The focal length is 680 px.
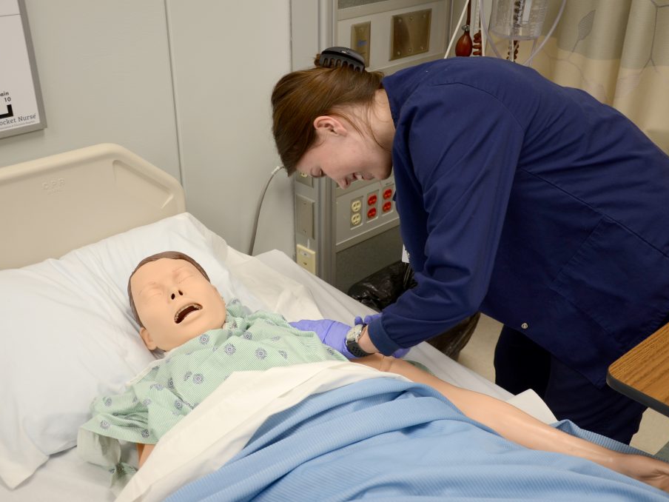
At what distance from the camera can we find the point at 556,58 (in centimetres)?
249

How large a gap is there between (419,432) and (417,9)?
174cm

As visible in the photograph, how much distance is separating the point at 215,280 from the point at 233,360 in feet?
1.58

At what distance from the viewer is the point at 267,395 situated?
4.39 feet

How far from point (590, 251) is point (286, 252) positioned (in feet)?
4.81

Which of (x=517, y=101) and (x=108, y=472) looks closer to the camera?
(x=517, y=101)

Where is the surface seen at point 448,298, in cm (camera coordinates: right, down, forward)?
(22, 9, 130)

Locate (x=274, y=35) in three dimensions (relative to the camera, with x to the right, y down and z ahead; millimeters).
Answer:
(-203, -734, 2321)

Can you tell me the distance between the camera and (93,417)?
151 centimetres

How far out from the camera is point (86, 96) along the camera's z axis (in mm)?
1941

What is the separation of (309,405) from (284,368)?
0.38ft

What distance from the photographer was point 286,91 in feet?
4.74

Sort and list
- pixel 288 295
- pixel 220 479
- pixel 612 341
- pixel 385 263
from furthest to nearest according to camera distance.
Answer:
pixel 385 263 > pixel 288 295 > pixel 612 341 > pixel 220 479

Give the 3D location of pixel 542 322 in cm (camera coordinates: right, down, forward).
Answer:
(48, 17, 158)

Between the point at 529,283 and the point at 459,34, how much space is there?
4.94ft

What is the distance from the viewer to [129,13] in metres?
1.94

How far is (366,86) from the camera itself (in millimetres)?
1452

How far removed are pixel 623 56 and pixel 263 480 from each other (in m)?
1.86

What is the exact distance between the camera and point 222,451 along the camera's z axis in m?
1.26

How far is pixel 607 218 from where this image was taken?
140cm

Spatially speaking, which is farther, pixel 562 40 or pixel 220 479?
pixel 562 40

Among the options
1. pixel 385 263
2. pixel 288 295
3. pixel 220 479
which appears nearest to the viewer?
pixel 220 479

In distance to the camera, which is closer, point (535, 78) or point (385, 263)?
point (535, 78)
